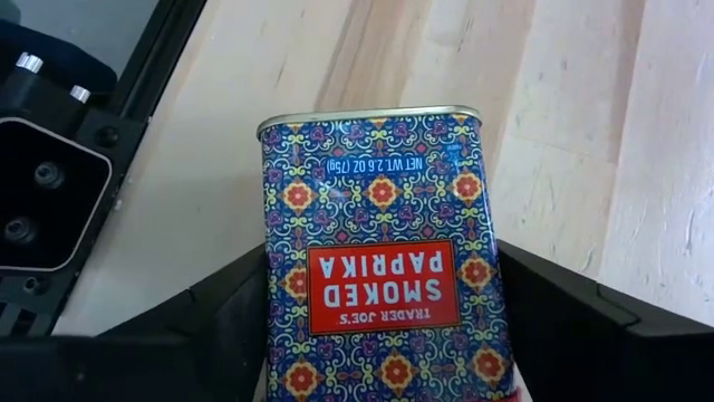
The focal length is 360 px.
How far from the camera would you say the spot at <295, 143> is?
~93 mm
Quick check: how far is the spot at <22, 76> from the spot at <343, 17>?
~117 mm
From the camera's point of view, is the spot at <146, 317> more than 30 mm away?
yes
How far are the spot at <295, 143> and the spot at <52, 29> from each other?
~149 mm
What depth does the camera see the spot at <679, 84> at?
~152 mm
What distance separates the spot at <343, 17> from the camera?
~161 mm
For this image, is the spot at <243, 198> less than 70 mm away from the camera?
no
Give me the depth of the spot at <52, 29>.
~160 mm
